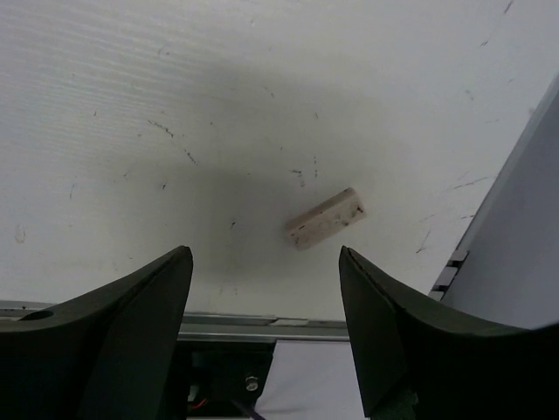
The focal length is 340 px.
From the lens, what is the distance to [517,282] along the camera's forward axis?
27.4cm

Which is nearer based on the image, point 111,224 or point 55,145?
point 55,145

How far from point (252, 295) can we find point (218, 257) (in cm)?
4.7

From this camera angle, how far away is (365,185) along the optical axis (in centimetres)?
23.2

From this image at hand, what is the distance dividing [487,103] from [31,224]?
0.296 meters

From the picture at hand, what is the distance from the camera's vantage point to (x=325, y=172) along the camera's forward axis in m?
0.222

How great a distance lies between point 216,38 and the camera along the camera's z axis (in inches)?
6.79

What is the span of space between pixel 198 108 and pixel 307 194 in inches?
3.44

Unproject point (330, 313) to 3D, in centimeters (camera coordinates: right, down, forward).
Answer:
(4.4, 8.5, 29.4)

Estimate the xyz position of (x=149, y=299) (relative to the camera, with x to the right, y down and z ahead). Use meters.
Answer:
(-0.038, 0.025, 0.100)

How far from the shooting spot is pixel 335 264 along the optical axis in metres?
0.265

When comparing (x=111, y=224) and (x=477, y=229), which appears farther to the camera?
(x=477, y=229)

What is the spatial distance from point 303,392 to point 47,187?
291 millimetres

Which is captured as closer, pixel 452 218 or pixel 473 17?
pixel 473 17

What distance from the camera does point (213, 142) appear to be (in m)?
0.200

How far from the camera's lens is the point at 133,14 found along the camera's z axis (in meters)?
0.162

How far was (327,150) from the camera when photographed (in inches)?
8.44

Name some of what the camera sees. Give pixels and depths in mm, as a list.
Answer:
- desk (175, 87): 182 mm
- small off-white eraser (325, 220): 228 mm
